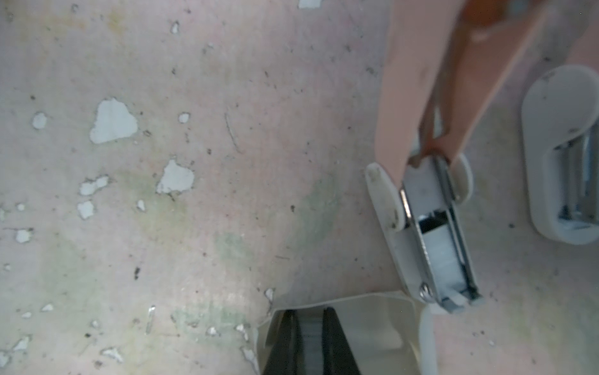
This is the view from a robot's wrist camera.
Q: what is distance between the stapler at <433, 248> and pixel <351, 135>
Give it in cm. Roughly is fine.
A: Estimated: 5 centimeters.
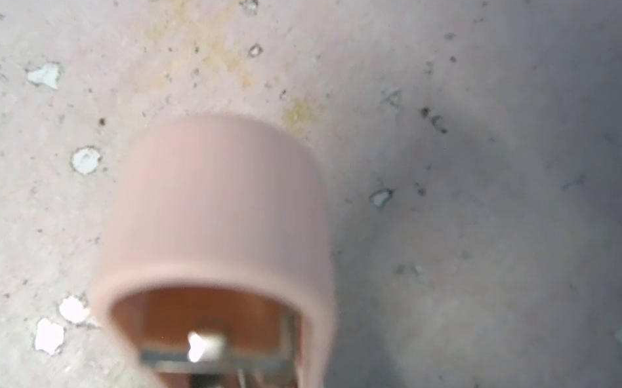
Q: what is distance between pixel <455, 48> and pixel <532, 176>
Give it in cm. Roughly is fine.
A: Estimated: 3 centimeters.
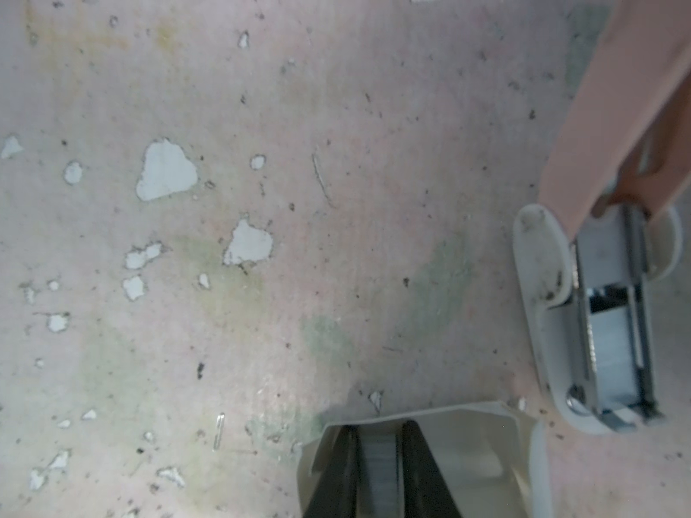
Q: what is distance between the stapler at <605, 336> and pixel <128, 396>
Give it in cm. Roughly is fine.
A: Estimated: 15 centimeters.
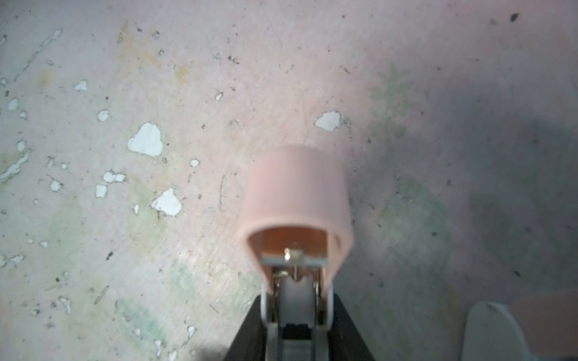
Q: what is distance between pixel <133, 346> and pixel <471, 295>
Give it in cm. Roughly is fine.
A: Estimated: 17 centimeters.
